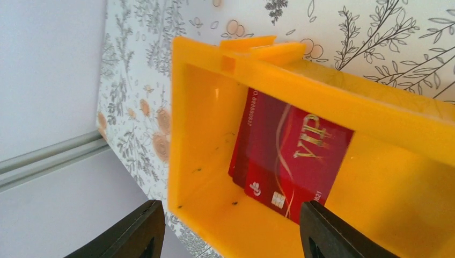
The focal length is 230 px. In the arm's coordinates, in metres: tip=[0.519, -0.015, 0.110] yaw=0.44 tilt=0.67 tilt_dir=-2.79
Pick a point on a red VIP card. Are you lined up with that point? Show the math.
Red VIP card: at (298, 142)
Going straight down, the gripper lands at: (296, 154)
Error right in the image ≈ 0.000 m
Error up in the image ≈ 0.008 m
Image right, in the arm's axes = (cos(yaw), sin(yaw)) = (cos(0.44), sin(0.44)) = (0.905, 0.426)
Image up, in the arm's axes = (-sin(yaw), cos(yaw)) = (-0.426, 0.905)
Move = error right · image right + error up · image up = 0.000 · (0.905, 0.426) + 0.008 · (-0.426, 0.905) = (-0.003, 0.007) m
Target = tip + move = (0.519, -0.015) + (-0.003, 0.007) = (0.516, -0.008) m
Length of the move = √((-0.003)² + 0.007²) = 0.008 m
Lined up (within 0.02 m)? 0.008 < 0.02, so yes
